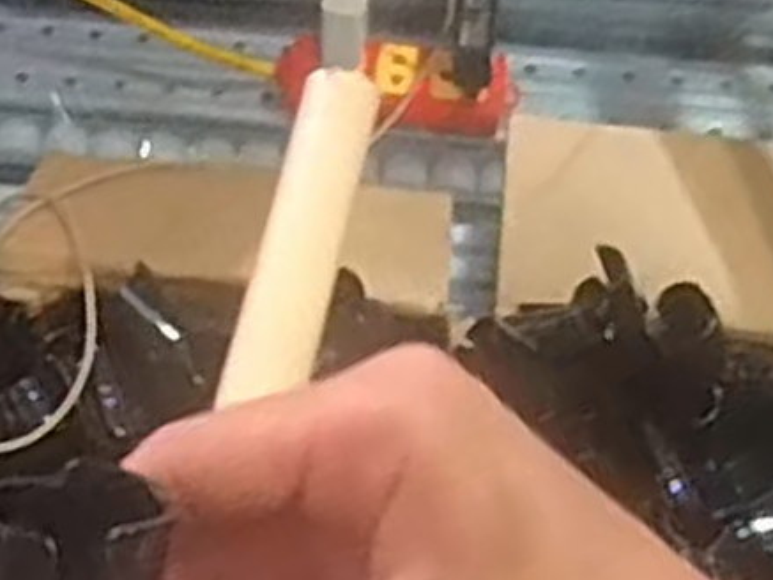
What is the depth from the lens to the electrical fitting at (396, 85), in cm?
99.5
